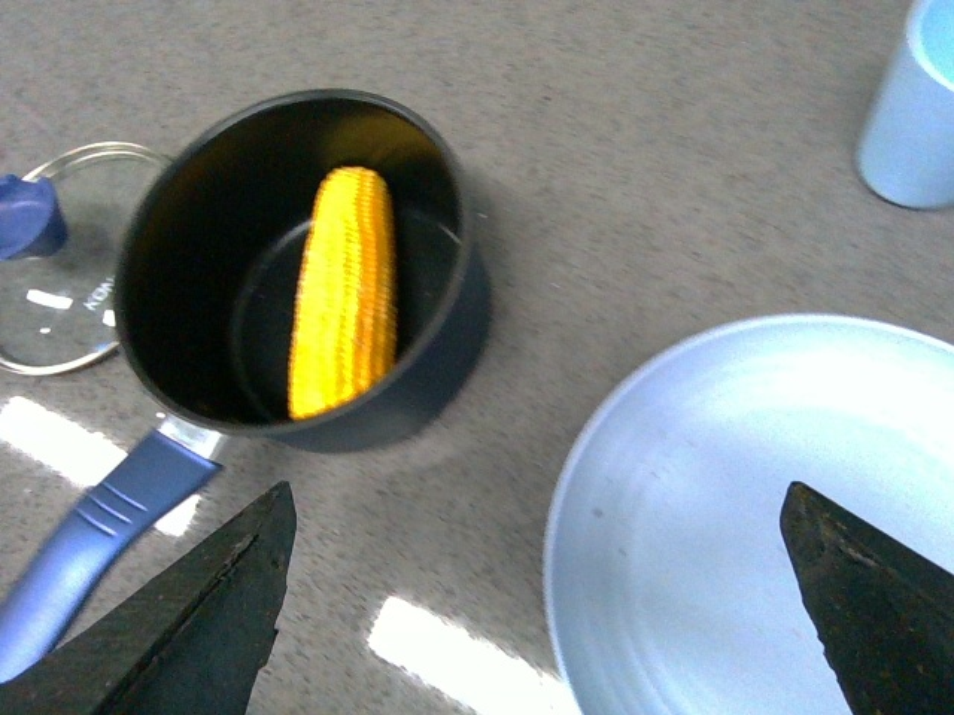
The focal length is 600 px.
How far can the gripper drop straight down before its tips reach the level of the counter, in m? about 0.192 m
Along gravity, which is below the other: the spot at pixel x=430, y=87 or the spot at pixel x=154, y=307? the spot at pixel x=430, y=87
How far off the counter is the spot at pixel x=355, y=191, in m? about 0.043 m
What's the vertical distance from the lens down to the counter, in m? about 0.293 m
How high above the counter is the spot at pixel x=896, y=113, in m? about 0.050 m
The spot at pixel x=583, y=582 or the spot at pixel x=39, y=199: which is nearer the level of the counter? the spot at pixel x=583, y=582
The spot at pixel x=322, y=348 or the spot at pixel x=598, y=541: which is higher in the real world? the spot at pixel x=322, y=348
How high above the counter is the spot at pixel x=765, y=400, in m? about 0.015 m
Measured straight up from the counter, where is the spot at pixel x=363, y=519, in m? about 0.000 m
